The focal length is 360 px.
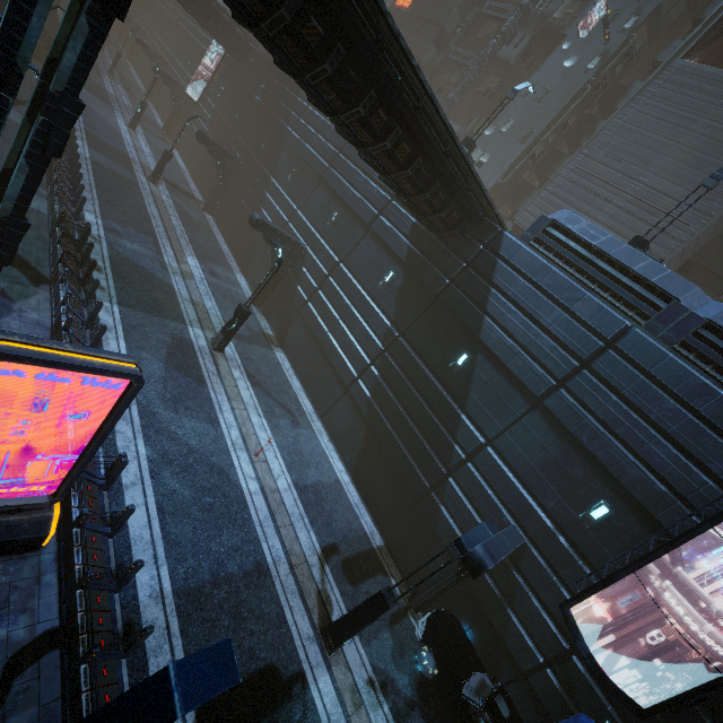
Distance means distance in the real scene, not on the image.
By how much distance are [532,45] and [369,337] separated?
32.1 metres

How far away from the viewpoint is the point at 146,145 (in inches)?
1225

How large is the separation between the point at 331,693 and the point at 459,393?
9.94 m

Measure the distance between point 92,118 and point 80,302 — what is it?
23772 millimetres

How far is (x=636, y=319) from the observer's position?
11586 mm

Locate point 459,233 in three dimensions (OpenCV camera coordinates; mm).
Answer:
(4084, -5359, 15109)

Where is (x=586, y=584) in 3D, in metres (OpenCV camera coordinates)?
(6.63, 6.57, 10.64)

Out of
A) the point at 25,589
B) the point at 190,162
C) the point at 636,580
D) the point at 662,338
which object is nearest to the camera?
the point at 25,589

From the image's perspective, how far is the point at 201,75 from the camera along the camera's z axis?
3562 centimetres

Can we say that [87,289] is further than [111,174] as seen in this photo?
No

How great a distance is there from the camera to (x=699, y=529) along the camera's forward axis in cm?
920

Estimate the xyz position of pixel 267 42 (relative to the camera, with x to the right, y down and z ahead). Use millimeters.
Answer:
(-2249, -7607, 8617)

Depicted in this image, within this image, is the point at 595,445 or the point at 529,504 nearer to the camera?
the point at 595,445

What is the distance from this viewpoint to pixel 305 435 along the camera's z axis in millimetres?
16422

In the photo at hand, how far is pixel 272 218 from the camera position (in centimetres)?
2408

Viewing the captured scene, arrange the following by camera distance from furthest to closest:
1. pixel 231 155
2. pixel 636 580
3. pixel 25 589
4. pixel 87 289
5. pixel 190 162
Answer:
pixel 190 162 → pixel 231 155 → pixel 87 289 → pixel 636 580 → pixel 25 589

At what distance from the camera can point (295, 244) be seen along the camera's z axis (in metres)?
20.8

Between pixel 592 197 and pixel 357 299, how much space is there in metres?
17.4

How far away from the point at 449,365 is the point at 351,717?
11.2 metres

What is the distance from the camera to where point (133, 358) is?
5.86 meters

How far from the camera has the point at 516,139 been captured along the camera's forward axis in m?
28.7

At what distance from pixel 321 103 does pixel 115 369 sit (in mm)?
9083

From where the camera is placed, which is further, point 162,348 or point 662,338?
point 162,348
